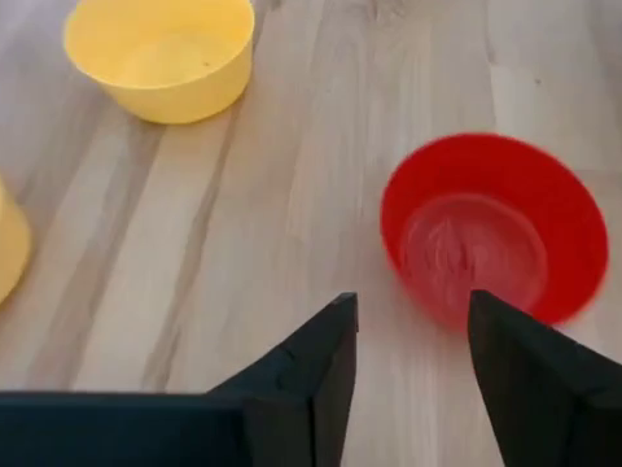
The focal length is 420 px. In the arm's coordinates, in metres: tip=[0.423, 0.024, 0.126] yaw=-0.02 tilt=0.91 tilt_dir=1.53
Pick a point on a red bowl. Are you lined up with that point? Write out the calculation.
Red bowl: at (494, 226)
Spot straight below the gripper: (382, 396)
Offset right in the image ≈ 0.070 m
Offset up in the image ≈ 0.099 m
Image right, in the arm's axes = (cos(yaw), sin(yaw)) = (cos(-0.02), sin(-0.02)) = (1.000, -0.020)
Image up, in the arm's axes = (-sin(yaw), cos(yaw)) = (0.020, 1.000)
Move = offset right × image right + offset up × image up = 0.070 × (1.000, -0.020) + 0.099 × (0.020, 1.000) = (0.072, 0.098) m
Goal = tip + move = (0.423, 0.024) + (0.072, 0.098) = (0.495, 0.122) m
Distance to move = √(0.072² + 0.098²) = 0.122 m
Lined up (within 0.02 m)? 0.122 ≥ 0.02, so no
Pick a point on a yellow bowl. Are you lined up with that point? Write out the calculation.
Yellow bowl: at (161, 49)
Spot straight below the gripper: (382, 396)
Offset right in the image ≈ -0.171 m
Offset up in the image ≈ 0.248 m
Image right, in the arm's axes = (cos(yaw), sin(yaw)) = (cos(-0.02), sin(-0.02)) = (1.000, -0.020)
Image up, in the arm's axes = (-sin(yaw), cos(yaw)) = (0.020, 1.000)
Move = offset right × image right + offset up × image up = -0.171 × (1.000, -0.020) + 0.248 × (0.020, 1.000) = (-0.166, 0.251) m
Goal = tip + move = (0.423, 0.024) + (-0.166, 0.251) = (0.257, 0.275) m
Distance to move = √((-0.166)² + 0.251²) = 0.301 m
Lined up (within 0.02 m)? 0.301 ≥ 0.02, so no
